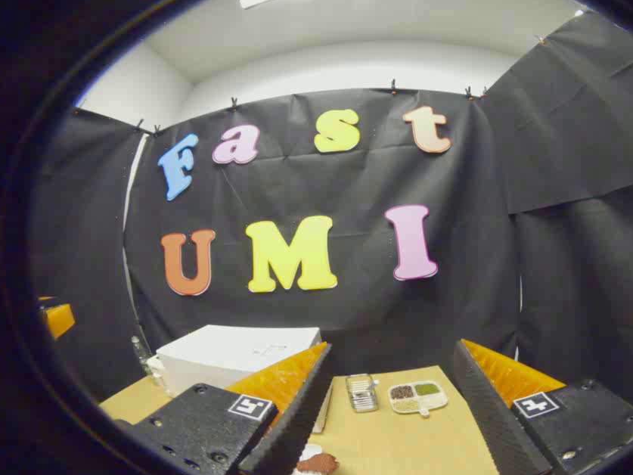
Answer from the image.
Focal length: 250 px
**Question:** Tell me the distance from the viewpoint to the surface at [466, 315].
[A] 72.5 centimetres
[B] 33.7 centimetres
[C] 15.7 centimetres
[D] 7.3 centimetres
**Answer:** [A]

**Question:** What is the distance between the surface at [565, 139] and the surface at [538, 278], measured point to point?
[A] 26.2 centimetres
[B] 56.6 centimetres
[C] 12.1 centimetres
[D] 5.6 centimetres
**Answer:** [B]

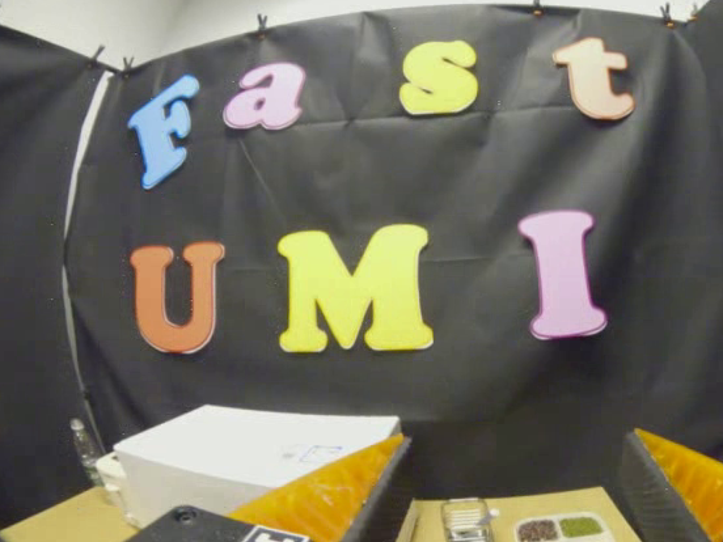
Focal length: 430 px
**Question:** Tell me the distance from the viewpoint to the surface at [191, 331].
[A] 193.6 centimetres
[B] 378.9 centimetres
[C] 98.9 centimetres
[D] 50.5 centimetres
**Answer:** [C]

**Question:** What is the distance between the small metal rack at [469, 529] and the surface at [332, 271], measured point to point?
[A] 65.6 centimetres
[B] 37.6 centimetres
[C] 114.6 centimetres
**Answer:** [A]

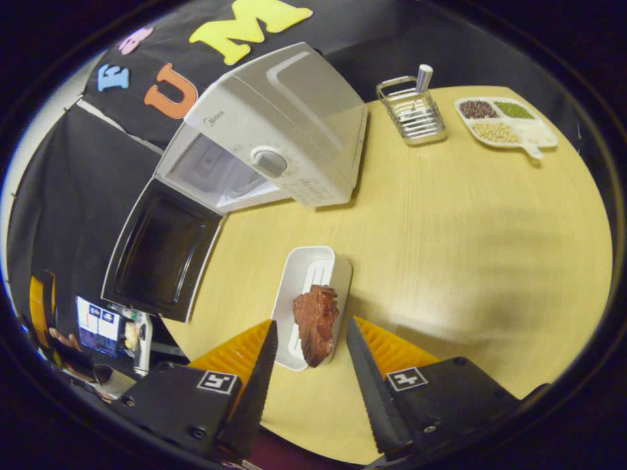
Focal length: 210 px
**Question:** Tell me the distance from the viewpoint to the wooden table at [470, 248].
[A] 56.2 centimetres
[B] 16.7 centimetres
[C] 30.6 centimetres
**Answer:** [B]

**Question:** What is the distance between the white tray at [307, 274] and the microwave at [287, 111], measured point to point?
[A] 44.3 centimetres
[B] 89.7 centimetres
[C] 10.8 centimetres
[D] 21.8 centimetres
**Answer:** [D]

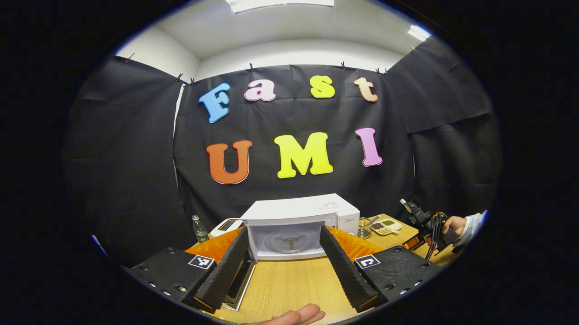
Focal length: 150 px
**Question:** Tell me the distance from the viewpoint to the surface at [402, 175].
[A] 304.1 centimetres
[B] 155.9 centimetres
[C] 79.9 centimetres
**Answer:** [C]

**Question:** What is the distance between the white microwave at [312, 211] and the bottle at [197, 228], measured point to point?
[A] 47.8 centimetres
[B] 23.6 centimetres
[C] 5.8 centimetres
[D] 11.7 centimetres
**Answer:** [A]

